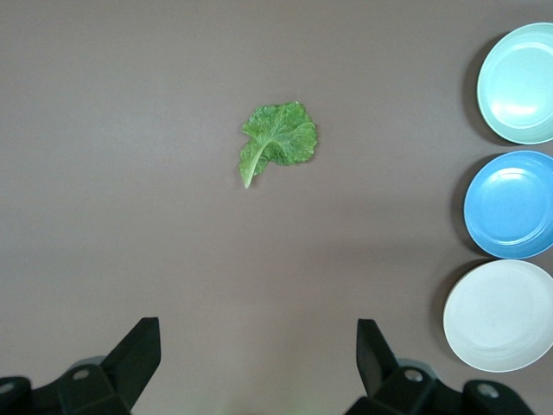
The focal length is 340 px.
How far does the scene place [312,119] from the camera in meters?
0.60

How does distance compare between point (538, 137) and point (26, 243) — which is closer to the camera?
point (538, 137)

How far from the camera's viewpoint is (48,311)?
652 millimetres

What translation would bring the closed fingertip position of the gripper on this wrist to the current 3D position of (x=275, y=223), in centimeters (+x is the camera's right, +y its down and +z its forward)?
(0.3, -3.9, 46.2)

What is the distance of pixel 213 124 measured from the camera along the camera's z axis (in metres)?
0.60

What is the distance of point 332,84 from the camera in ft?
1.94

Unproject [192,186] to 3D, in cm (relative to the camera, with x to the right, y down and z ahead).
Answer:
(-16.0, -4.6, 61.7)

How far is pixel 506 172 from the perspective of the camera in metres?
0.60

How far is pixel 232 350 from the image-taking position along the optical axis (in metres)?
0.66

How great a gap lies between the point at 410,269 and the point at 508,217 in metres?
0.20

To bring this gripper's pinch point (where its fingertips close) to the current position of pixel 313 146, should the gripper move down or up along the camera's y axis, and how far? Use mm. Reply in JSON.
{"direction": "up", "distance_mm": 177}

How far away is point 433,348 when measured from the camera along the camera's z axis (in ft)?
2.17

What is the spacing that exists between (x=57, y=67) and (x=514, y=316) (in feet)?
3.16

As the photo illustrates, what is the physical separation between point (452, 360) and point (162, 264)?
601 millimetres

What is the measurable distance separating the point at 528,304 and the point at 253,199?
0.56m

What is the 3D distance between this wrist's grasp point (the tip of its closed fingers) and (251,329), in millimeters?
523

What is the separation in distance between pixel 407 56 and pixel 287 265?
0.43 meters

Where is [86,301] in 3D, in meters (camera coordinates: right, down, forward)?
(-0.376, 0.176, 0.649)

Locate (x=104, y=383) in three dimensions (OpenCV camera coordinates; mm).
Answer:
(-56, 55, 105)

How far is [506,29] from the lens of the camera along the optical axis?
0.58 m

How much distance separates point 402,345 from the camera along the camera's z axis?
660 mm

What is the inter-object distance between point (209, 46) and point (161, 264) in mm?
409

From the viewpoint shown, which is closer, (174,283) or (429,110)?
(429,110)

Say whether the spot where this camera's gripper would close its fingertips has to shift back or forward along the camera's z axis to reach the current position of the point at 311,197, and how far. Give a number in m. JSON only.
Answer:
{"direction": "forward", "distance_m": 0.456}
